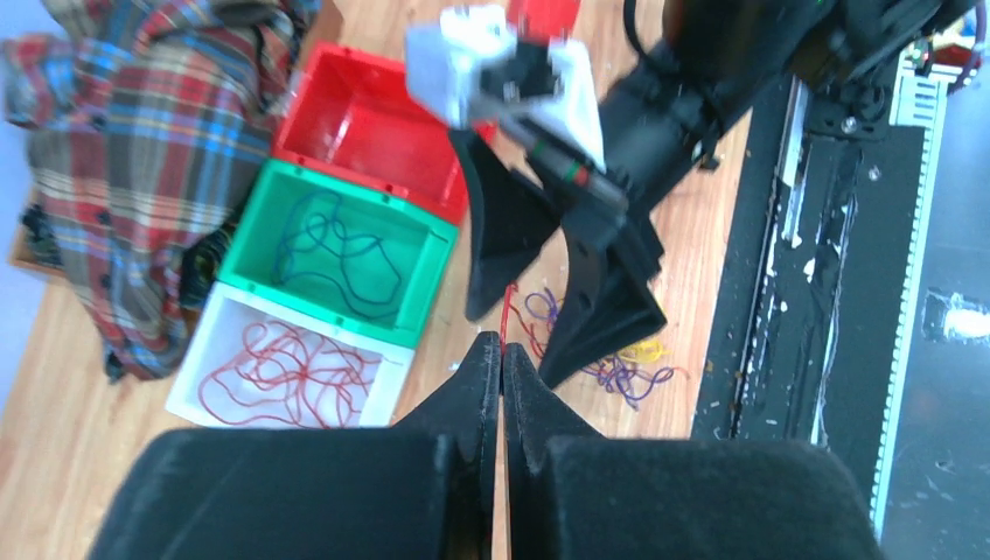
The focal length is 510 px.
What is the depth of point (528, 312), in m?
0.489
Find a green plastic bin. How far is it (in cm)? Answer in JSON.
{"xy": [339, 253], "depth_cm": 51.6}
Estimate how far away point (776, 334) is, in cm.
45.9
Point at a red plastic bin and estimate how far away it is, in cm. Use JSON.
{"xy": [358, 133], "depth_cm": 53.3}
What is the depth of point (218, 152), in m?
0.405
